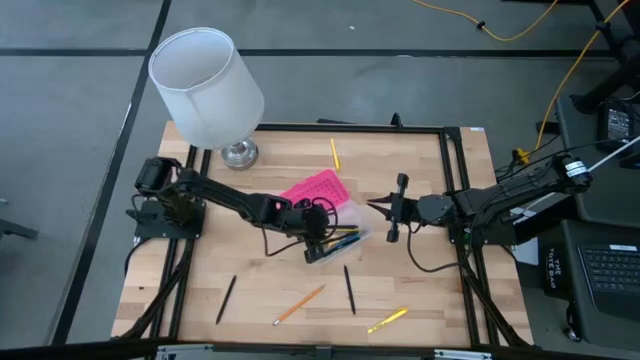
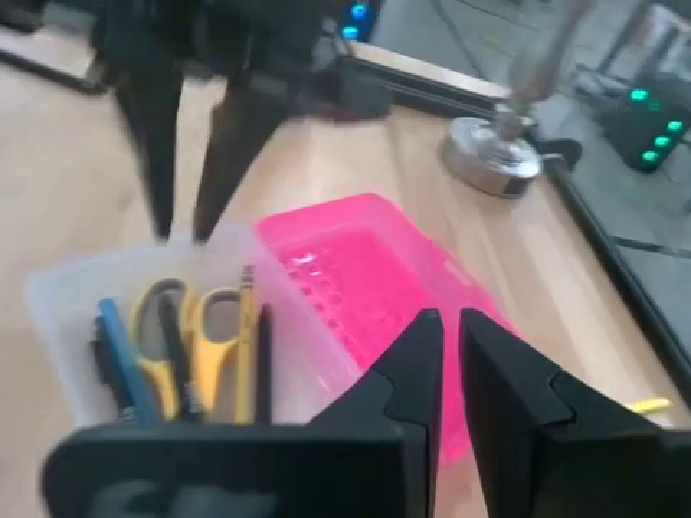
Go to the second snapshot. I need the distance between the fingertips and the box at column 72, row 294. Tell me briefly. About 0.260 m.
